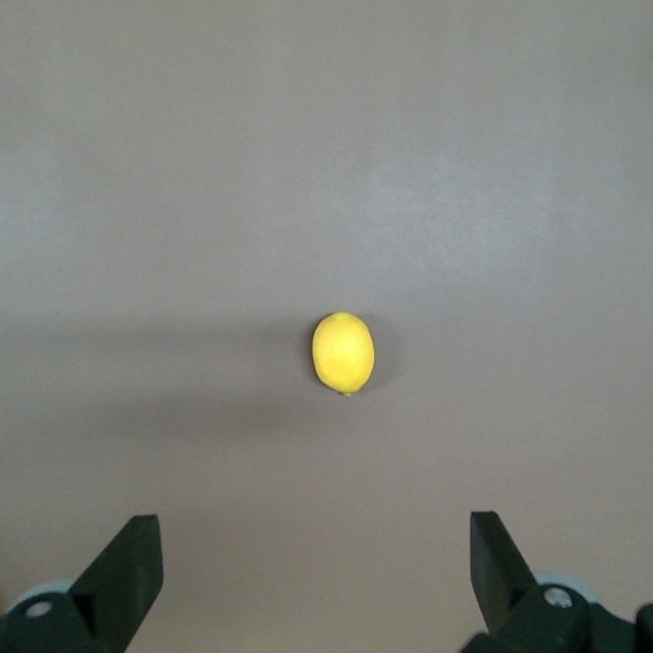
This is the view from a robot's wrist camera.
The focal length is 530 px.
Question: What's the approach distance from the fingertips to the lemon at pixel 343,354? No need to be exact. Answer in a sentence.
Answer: Only counting the approach direction, the lemon at pixel 343,354 is forward of the fingertip plane by 14 inches.

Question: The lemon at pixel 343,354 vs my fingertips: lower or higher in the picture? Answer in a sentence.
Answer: In the picture, the lemon at pixel 343,354 appears higher than the fingertips.

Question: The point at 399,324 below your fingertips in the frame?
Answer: No.

